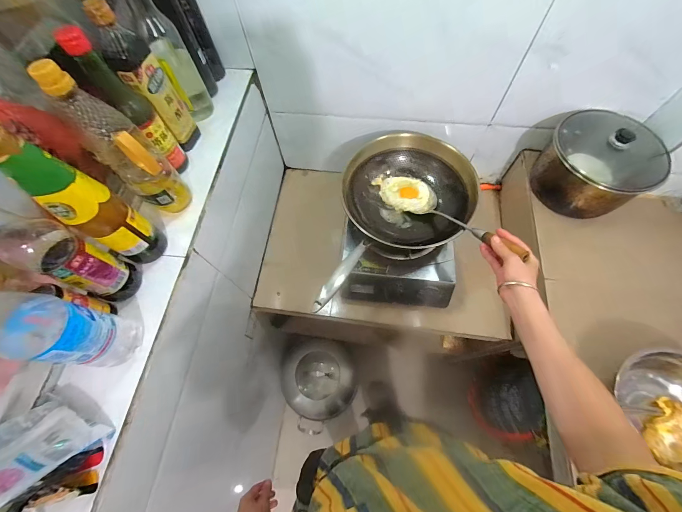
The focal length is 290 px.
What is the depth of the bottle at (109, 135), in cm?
43.4
